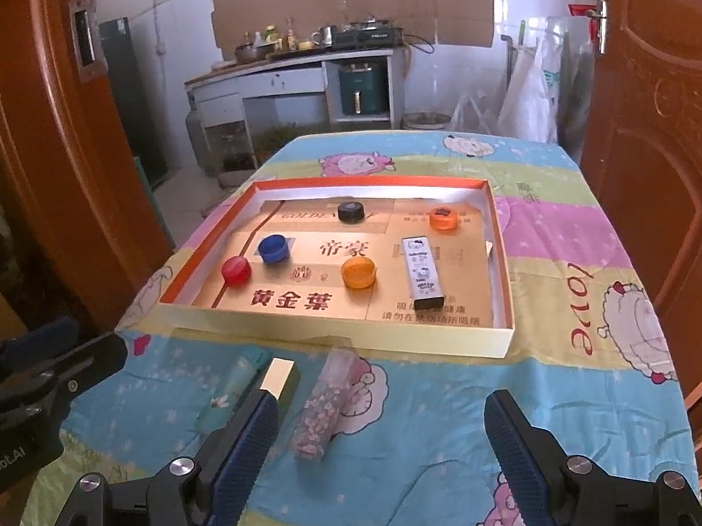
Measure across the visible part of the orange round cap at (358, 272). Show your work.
Actual size ≈ 3.0 cm
Opposite edges: (341, 272), (375, 272)
Size in the image = 375 − 341 = 34 px
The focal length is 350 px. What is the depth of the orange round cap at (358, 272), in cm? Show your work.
Distance = focal length × actual size / size in the image = 350 × 3.0 / 34 = 30.9 cm
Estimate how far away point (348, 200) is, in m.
0.419
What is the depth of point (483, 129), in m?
1.224
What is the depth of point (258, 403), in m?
0.100
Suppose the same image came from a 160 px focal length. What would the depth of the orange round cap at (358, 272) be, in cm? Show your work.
Distance = focal length × actual size / size in the image = 160 × 3.0 / 34 = 14.1 cm
